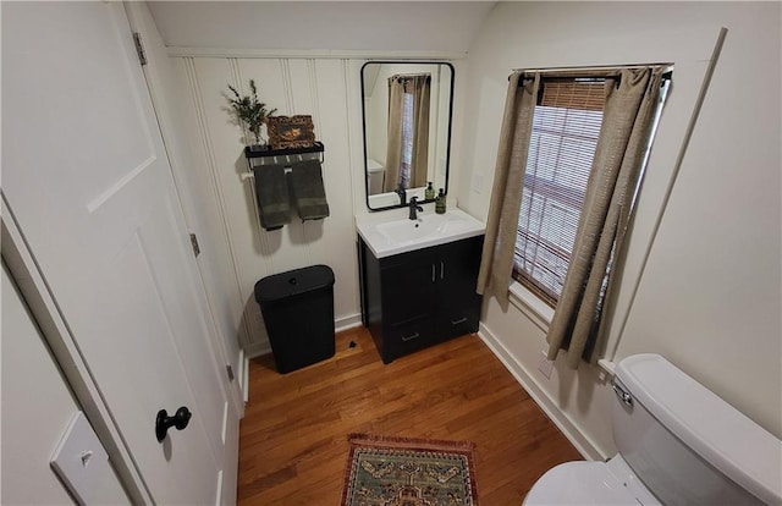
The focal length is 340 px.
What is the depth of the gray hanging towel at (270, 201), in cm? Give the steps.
Endpoints: (267, 164), (276, 229)
Actual span ~ 34.8 cm
Span in pixels = sqrt((276 - 267)**2 + (229 - 164)**2) = 66 px
Distance from the camera = focal length * actual span / span in pixels = 340 * 34.8 / 66 = 179.3 cm
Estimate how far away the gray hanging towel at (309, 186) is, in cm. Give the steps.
Endpoints: (303, 160), (314, 220)
Actual span ~ 33.3 cm
Span in pixels = sqrt((314 - 303)**2 + (220 - 160)**2) = 61 px
Distance from the camera = focal length * actual span / span in pixels = 340 * 33.3 / 61 = 185.6 cm
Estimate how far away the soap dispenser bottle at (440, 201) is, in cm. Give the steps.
Endpoints: (440, 188), (440, 214)
Actual span ~ 17.7 cm
Span in pixels = 214 - 188 = 26 px
Distance from the camera = focal length * actual span / span in pixels = 340 * 17.7 / 26 = 231.5 cm
